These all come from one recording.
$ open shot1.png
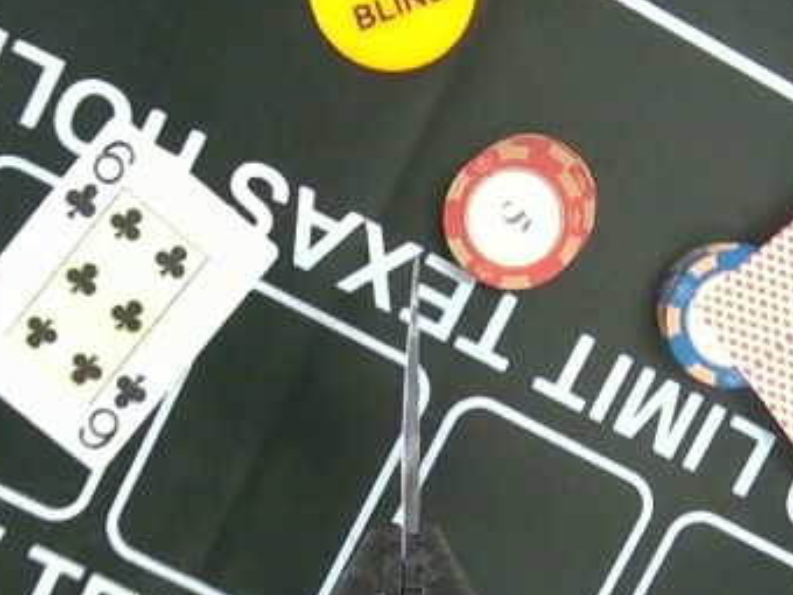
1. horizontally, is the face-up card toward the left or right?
Left.
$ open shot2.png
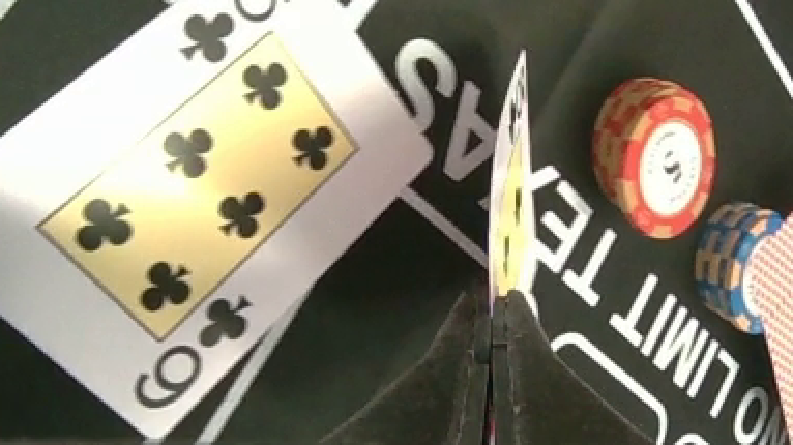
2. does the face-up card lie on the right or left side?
Left.
